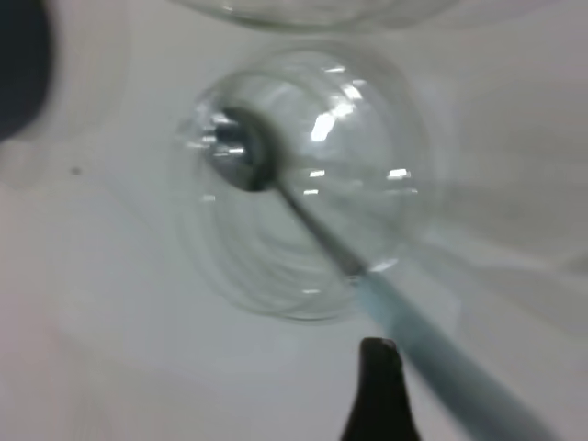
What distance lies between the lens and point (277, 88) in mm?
177

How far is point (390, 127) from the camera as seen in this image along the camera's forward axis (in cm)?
15.7

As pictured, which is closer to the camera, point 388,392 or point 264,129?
point 388,392

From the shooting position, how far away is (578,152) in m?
0.130

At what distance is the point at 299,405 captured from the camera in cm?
19.8

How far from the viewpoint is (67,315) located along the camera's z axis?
0.928 ft

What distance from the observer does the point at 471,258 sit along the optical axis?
15.1cm

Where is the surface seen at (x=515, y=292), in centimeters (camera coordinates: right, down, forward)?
(5.9, 1.7, 14.6)

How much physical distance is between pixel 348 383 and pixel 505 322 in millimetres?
57

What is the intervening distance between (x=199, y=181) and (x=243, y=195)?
22 millimetres

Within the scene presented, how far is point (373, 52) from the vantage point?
0.155 meters

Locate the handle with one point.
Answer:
(441, 354)

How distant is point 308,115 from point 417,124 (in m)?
0.036

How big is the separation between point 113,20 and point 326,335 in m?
0.146

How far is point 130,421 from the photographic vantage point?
26.4 centimetres

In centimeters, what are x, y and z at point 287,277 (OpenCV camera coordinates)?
(-0.1, 1.7, 19.0)

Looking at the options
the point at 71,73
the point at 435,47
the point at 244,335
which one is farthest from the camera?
the point at 71,73

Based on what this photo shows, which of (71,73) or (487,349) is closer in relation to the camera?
(487,349)
